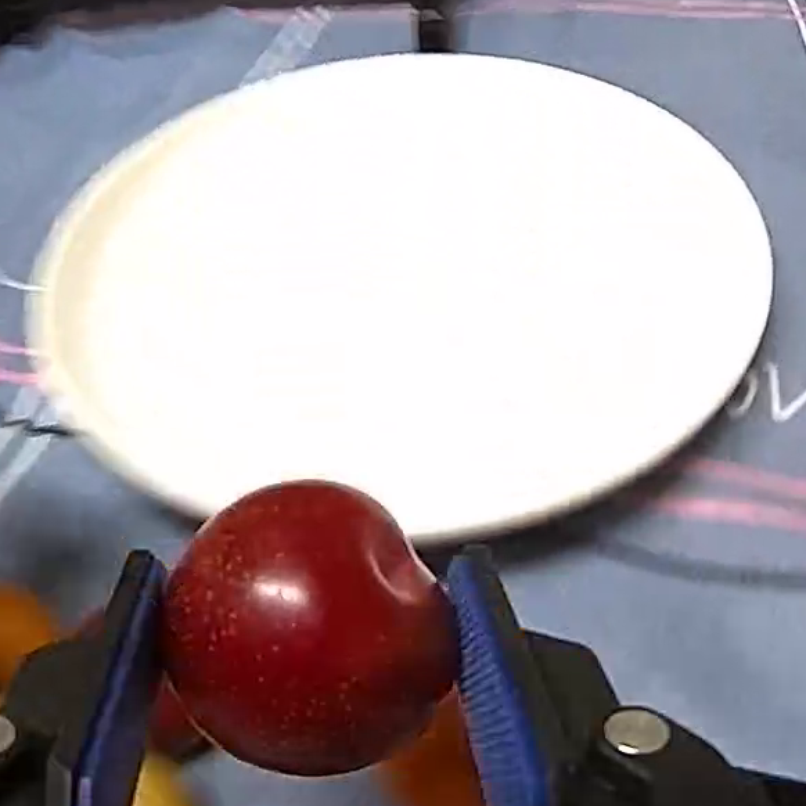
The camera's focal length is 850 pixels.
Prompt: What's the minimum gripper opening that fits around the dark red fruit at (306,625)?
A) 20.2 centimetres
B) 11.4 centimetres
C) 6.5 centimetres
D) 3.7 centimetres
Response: D) 3.7 centimetres

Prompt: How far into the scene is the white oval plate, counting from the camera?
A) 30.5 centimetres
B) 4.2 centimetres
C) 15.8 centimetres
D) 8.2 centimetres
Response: A) 30.5 centimetres

